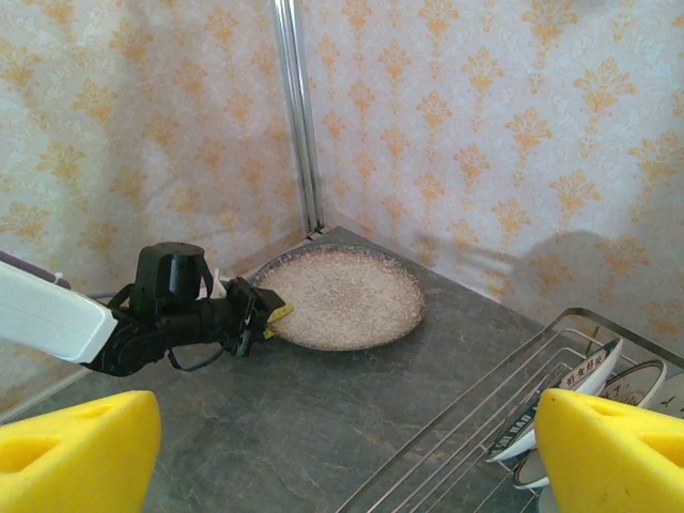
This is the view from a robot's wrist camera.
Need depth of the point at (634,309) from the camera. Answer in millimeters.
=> around 521 millimeters
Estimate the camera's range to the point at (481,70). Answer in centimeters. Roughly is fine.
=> around 53 centimeters
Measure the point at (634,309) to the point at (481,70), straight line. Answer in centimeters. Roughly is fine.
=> around 36 centimeters
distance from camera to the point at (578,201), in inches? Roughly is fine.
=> around 20 inches
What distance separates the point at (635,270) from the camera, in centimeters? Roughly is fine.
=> around 50 centimeters
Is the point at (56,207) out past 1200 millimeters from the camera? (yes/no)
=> no
